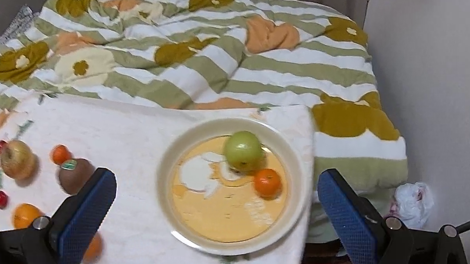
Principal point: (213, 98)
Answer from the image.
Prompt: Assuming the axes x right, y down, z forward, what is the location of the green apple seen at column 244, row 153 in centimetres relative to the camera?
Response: (3.7, 6.3, 29.9)

